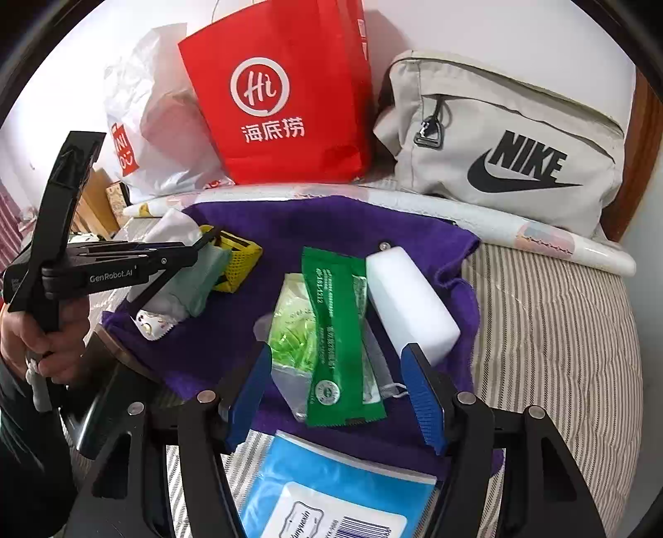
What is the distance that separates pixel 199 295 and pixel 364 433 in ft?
0.60

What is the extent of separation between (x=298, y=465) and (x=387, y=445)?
0.168 feet

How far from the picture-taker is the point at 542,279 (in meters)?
0.21

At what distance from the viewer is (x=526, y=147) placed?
0.587 feet

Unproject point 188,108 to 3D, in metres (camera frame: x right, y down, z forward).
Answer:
(-0.238, -0.279, 0.287)

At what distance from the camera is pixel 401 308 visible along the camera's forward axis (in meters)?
0.15

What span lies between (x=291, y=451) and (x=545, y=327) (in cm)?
23.7

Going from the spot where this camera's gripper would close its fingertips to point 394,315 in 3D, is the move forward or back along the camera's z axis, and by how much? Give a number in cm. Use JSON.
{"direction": "forward", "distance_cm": 2.6}

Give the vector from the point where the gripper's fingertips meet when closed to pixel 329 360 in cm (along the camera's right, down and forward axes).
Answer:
(-0.6, 1.5, 3.2)

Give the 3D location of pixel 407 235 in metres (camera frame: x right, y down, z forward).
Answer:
(0.067, -0.044, 0.233)

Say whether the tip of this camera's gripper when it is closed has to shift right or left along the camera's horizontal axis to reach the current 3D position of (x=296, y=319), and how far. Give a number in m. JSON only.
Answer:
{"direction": "left", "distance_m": 0.030}

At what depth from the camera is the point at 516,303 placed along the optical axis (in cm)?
20.1

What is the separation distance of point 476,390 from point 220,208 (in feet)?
1.10

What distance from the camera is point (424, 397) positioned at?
82mm

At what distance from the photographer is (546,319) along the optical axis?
0.605 feet

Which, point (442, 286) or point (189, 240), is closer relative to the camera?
point (442, 286)

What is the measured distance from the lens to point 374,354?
0.18 metres

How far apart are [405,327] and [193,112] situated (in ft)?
1.43

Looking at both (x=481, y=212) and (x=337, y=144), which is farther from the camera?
(x=337, y=144)

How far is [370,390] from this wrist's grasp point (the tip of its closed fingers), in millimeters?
53

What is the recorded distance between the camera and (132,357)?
160 millimetres

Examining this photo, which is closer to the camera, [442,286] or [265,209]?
[442,286]

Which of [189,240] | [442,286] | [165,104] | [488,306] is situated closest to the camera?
[442,286]

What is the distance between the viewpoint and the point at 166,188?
33.8 centimetres

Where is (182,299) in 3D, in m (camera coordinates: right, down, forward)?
(-0.145, 0.016, 0.210)

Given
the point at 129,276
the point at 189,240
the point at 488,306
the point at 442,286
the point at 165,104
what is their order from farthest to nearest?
the point at 165,104 → the point at 189,240 → the point at 488,306 → the point at 442,286 → the point at 129,276

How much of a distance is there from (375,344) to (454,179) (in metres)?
0.19
